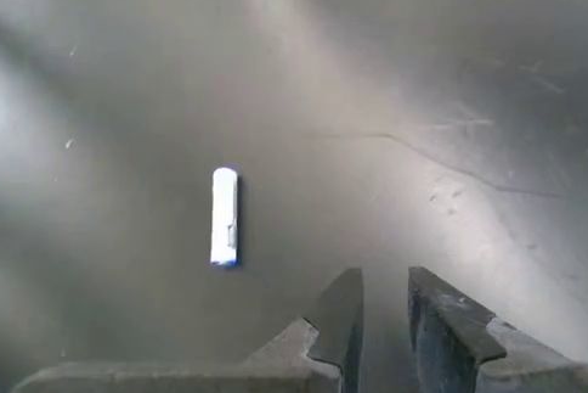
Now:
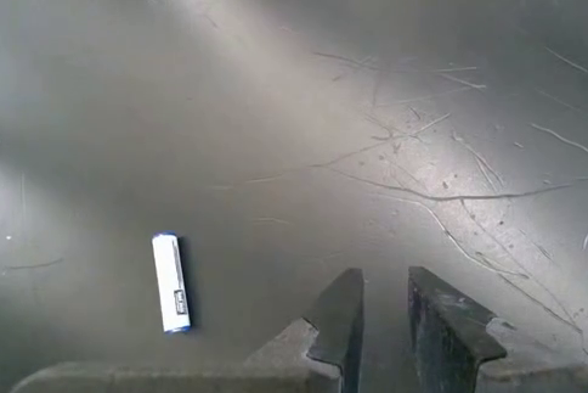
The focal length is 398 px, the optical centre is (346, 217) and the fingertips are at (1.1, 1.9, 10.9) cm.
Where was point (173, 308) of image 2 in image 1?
[223, 240]
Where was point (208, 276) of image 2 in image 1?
[261, 218]
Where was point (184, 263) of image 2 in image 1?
[240, 200]
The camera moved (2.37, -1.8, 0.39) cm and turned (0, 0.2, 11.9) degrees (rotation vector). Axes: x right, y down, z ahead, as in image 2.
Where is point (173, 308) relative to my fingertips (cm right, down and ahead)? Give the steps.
Match in image 1: (223, 240)
Lens distortion: small
Corrected for the turn = (223, 240) rotated by (0, -0.2, -11.9) degrees = (229, 265)
Shift in x = 229 - 173 = 56 px
Pixels from centre = 229 - 346 = -117 px
Depth = (focal length * move right - pixels from centre * move ahead) / shift = (398 * 2.37 - (-117) * 0.39) / 56 = (943.26 - (-45.63)) / 56 = 988.89 / 56 = 17.7 cm
Right of the camera = (x - centre x) * depth / focal length = (173 - 346) * 17.7 / 398 = -7.7 cm
Down from the camera = (y - centre y) * depth / focal length = (308 - 217) * 17.7 / 398 = 4.0 cm
From the fingertips = (right, down, depth) - fingertips = (-7.7, 4.0, 17.7) - (1.1, 1.9, 10.9) = (-8.8, 2.1, 6.8) cm
Would closing now pinch that exact spot? no
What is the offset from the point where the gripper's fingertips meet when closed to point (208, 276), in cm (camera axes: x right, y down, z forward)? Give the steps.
Match in image 1: (261, 218)
Lens distortion: small
Corrected for the turn = (261, 218) rotated by (0, -0.2, -11.9) degrees = (262, 236)
Shift in x = 262 - 208 = 54 px
Pixels from centre = 262 - 346 = -84 px
Depth = (focal length * move right - pixels from centre * move ahead) / shift = (398 * 2.37 - (-84) * 0.39) / 54 = (943.26 - (-32.76)) / 54 = 976.02 / 54 = 18.1 cm
Right of the camera = (x - centre x) * depth / focal length = (208 - 346) * 18.1 / 398 = -6.3 cm
Down from the camera = (y - centre y) * depth / focal length = (276 - 217) * 18.1 / 398 = 2.7 cm
From the fingertips = (right, down, depth) - fingertips = (-6.3, 2.7, 18.1) - (1.1, 1.9, 10.9) = (-7.4, 0.8, 7.2) cm
Would closing now pinch that exact spot? no
